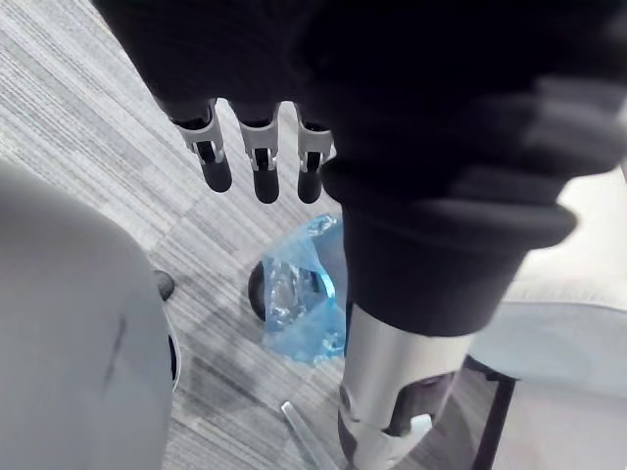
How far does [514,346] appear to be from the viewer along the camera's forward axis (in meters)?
0.62

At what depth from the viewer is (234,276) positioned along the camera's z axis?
63.3 centimetres

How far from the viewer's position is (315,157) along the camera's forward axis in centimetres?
13.0

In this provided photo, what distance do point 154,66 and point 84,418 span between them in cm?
16.4

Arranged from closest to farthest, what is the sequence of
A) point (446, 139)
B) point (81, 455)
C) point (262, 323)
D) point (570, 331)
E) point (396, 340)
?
point (446, 139) → point (396, 340) → point (81, 455) → point (570, 331) → point (262, 323)

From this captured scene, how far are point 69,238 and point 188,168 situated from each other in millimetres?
471

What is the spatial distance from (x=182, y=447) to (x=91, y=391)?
506 mm

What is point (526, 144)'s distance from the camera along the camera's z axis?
0.154 ft

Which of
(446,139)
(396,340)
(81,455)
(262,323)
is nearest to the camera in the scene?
(446,139)

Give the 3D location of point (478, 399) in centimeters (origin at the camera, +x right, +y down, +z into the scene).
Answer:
(50.7, 50.1, 95.3)

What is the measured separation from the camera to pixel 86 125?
0.53 metres

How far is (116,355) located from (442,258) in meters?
0.20

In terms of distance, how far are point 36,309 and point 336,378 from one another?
0.68 m

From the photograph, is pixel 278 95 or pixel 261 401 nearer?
pixel 278 95

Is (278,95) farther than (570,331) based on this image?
No

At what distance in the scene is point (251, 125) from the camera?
11.2 centimetres

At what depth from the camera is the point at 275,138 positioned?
136 millimetres

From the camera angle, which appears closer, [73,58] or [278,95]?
[278,95]

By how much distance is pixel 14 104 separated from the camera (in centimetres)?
48.3

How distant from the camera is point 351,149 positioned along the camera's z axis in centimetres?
6.1

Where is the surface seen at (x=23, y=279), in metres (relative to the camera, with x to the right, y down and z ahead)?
(-0.141, 0.017, 0.141)

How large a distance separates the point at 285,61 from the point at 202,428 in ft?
2.19

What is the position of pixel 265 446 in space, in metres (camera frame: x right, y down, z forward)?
(-0.112, 0.417, 0.614)
